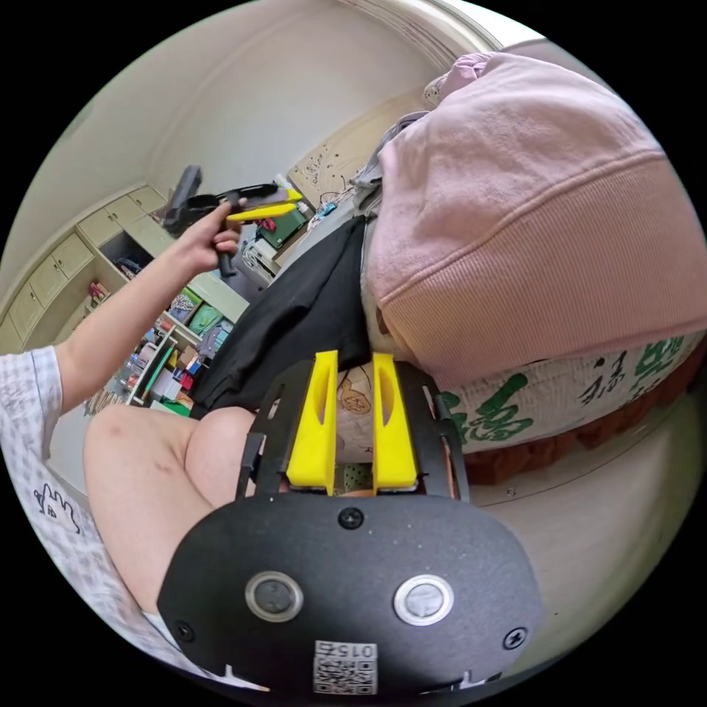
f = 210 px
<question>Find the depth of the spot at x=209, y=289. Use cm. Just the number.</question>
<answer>247</answer>
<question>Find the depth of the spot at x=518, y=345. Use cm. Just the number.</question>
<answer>11</answer>
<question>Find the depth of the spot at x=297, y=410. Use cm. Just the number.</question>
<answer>8</answer>
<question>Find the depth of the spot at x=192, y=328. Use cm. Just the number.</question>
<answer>225</answer>
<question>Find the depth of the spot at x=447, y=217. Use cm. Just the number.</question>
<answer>11</answer>
